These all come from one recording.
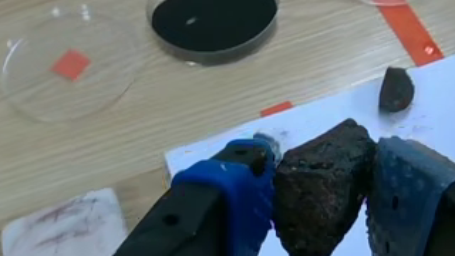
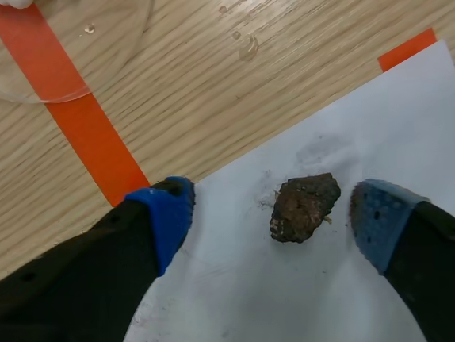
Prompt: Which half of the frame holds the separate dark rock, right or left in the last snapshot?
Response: right

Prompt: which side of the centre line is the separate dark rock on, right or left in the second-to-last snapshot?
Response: right

